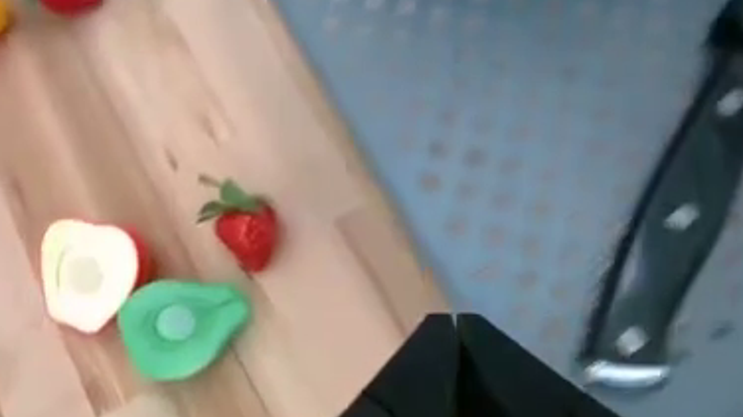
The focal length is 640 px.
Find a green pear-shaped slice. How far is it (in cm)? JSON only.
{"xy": [180, 317], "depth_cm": 31.2}
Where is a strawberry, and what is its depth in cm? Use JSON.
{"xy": [246, 226], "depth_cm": 31.0}
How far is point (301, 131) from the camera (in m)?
0.351
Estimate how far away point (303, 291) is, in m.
0.331
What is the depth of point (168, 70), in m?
0.367
